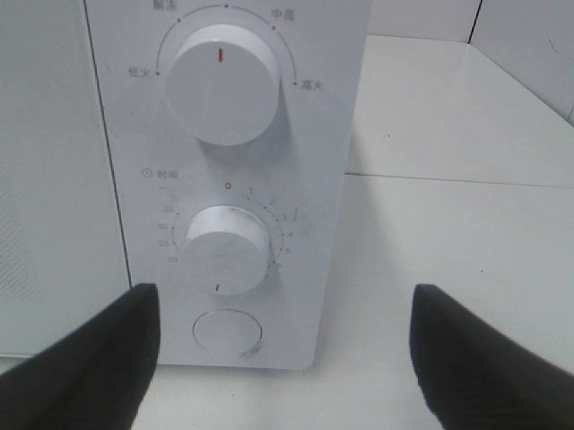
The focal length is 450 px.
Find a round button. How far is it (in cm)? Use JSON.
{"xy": [227, 334], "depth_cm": 23.1}
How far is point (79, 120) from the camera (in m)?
0.169
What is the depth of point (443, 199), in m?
0.456
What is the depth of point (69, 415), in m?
0.070
